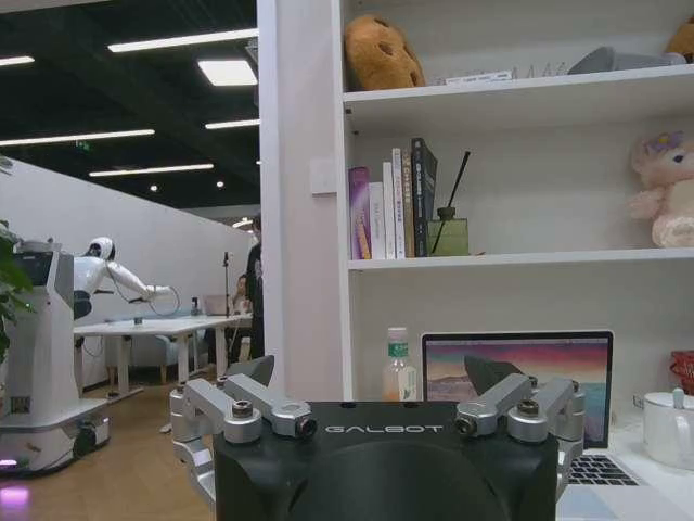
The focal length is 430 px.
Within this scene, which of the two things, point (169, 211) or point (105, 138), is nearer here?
point (169, 211)

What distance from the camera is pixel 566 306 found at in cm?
103.1

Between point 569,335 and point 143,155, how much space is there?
7582 millimetres

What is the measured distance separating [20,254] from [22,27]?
2.871 metres

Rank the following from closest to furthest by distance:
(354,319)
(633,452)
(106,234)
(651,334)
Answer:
(633,452), (354,319), (651,334), (106,234)

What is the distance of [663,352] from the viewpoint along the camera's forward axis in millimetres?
1002

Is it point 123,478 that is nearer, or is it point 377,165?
point 377,165

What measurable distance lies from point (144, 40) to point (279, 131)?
4.354m

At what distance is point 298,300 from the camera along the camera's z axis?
112.8cm

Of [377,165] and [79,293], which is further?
[79,293]

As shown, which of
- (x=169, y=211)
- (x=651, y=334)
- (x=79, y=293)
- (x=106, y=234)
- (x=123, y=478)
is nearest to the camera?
(x=651, y=334)

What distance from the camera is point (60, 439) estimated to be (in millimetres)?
2438

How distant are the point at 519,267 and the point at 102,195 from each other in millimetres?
4804

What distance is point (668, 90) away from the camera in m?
0.863

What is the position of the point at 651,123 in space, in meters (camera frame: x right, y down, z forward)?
(0.732, -0.340, 1.017)

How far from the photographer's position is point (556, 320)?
1.033 m

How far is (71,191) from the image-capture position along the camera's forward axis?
4.257 metres

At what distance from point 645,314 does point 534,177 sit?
0.420 m

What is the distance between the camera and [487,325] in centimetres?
105.1

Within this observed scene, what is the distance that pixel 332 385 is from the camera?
3.628 ft

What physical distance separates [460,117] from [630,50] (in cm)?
46.3

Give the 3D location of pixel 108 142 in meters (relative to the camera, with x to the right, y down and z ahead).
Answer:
(-3.971, -2.037, 7.084)

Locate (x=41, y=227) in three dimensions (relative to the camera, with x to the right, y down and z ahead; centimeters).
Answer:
(-280.4, -34.4, 389.9)
